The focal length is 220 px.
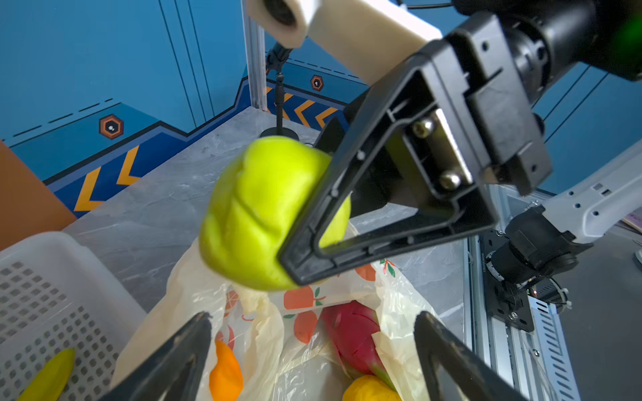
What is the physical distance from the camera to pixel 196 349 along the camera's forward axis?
0.084 meters

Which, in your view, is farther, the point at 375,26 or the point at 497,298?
the point at 497,298

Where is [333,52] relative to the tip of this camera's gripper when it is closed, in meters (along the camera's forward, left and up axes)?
(0.026, -0.010, 0.123)

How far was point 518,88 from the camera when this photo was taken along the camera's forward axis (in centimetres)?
8.4

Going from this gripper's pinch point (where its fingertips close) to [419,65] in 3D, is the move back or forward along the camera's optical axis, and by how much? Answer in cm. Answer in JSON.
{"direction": "back", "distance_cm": 1.9}

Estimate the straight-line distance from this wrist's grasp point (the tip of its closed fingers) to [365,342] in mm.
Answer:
223

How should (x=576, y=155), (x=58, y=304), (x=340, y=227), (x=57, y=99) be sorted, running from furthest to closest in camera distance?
(x=576, y=155) > (x=57, y=99) > (x=58, y=304) > (x=340, y=227)

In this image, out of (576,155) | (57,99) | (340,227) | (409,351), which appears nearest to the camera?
(340,227)

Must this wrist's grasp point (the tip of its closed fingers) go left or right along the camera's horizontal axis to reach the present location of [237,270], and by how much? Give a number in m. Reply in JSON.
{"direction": "left", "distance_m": 0.029}

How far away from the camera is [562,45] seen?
11.0 cm

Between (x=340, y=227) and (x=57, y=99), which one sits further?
(x=57, y=99)

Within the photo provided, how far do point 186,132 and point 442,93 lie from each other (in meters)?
0.683

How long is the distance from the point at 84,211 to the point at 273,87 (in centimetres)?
60.5

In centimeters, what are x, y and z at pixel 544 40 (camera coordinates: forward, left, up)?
(10.6, -10.9, 6.9)

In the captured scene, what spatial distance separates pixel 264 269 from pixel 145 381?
41 millimetres

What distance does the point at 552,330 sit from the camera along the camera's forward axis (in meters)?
0.393

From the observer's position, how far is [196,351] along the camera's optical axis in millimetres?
84

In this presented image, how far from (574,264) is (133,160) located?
84.0 centimetres

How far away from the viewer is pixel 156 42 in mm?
472

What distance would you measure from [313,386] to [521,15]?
38.9cm

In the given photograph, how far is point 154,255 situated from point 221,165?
249mm

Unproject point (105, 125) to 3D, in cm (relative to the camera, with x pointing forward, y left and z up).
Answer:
(44.0, 41.0, 13.1)

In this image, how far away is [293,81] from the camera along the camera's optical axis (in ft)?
2.469

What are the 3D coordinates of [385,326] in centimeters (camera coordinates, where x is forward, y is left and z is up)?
(22.7, -7.2, -12.3)

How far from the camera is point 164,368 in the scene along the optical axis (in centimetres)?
6.7

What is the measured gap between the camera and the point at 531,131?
85 mm

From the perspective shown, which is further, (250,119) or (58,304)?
(250,119)
